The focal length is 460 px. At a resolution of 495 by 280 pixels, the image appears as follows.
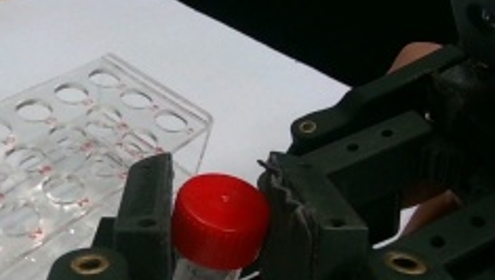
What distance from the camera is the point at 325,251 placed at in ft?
0.24

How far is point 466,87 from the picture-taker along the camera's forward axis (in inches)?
5.47

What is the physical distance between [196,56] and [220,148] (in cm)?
13.0

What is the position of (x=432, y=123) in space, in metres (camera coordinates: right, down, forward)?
(0.053, -0.004, 0.144)

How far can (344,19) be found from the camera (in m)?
0.94

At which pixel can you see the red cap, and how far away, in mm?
[222, 222], 88 mm

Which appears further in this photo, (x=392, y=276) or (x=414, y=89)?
(x=414, y=89)

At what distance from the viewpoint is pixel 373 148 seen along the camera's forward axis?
136mm

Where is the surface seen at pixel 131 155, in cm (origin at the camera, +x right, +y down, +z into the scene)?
(-5.4, 0.7, 20.9)

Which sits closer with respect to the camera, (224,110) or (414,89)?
(414,89)

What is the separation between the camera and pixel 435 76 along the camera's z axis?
0.14m

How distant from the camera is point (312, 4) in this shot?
0.97 m

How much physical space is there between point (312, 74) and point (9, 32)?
284mm

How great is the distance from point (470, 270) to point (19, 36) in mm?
386

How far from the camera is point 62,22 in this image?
0.42 metres

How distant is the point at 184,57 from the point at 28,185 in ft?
0.88

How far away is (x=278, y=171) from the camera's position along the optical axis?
96 millimetres

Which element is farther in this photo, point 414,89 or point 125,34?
point 125,34
